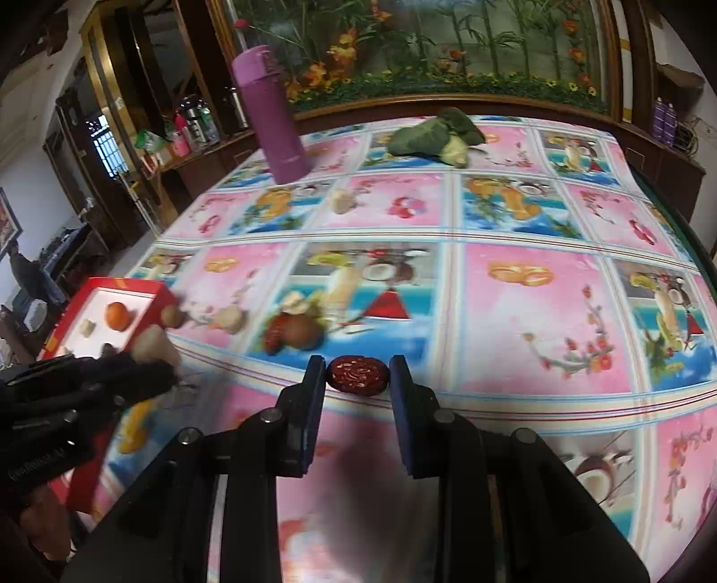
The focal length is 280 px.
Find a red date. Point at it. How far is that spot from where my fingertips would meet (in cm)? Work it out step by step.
Where the fingertips would meet: at (357, 371), depth ≈ 12.9 cm
Red date: at (357, 376), depth ≈ 11.4 cm
Ahead = object depth − fingertip depth = 11.4 − 12.9 = -1.5 cm
Right of the fingertips ≈ 0.0 cm
Down from the fingertips ≈ -0.2 cm
Total distance = √(ahead² + right² + down²) = √((-1.5)² + 0.0² + (-0.2)²) = 1.5 cm
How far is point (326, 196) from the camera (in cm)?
32.7
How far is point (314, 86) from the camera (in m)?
1.011
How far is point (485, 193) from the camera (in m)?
0.262
